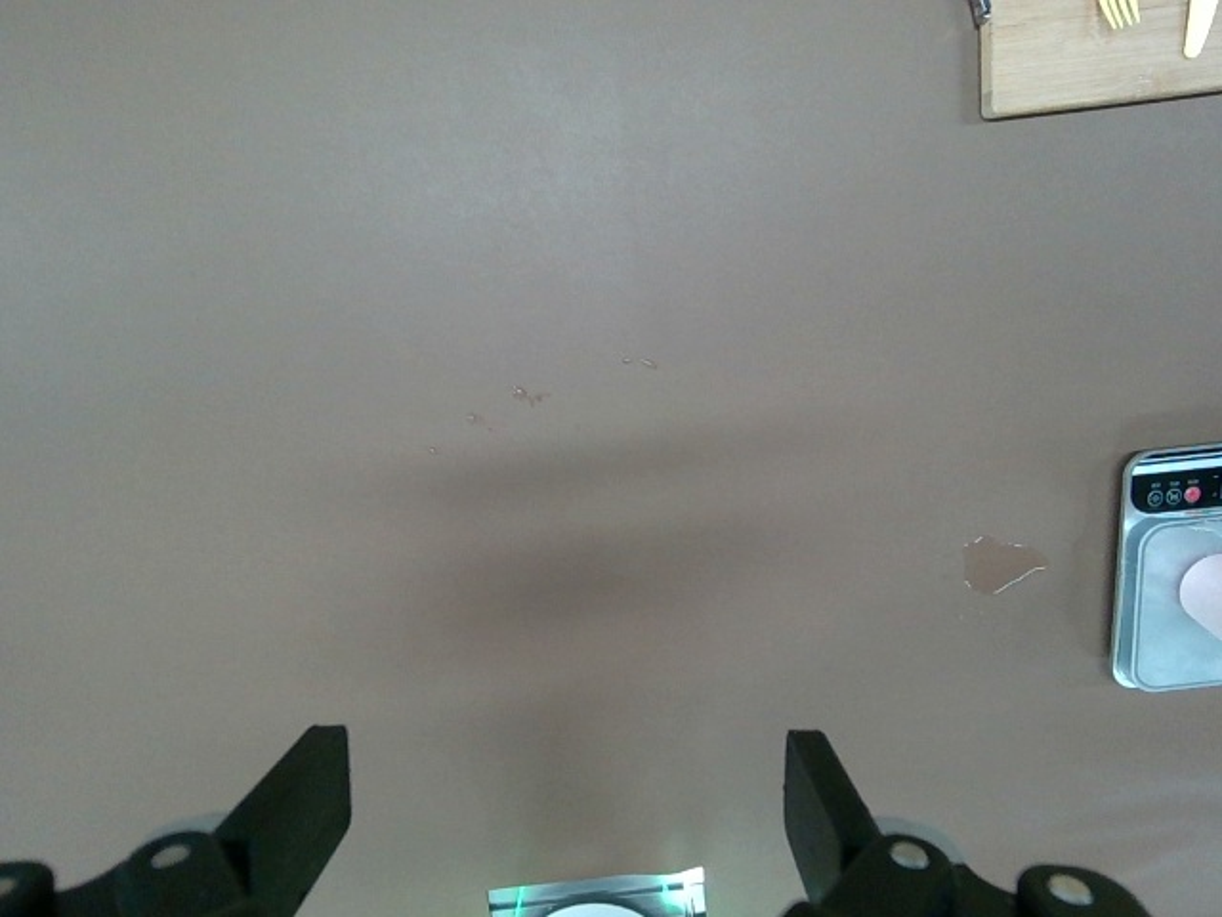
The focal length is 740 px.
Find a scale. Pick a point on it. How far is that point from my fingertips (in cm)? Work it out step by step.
Where the fingertips would meet: pixel (570, 746), depth ≈ 16.4 cm
Scale: pixel (1161, 640), depth ≈ 58.2 cm
Ahead = object depth - fingertip depth = 58.2 - 16.4 = 41.8 cm
Right of the fingertips ≈ 44.3 cm
Down from the fingertips ≈ 7.6 cm
Straight-line distance = √(ahead² + right² + down²) = √(41.8² + 44.3² + 7.6²) = 61.4 cm
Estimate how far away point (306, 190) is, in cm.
51.3
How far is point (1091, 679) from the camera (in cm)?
62.5
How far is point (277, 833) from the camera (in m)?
0.118
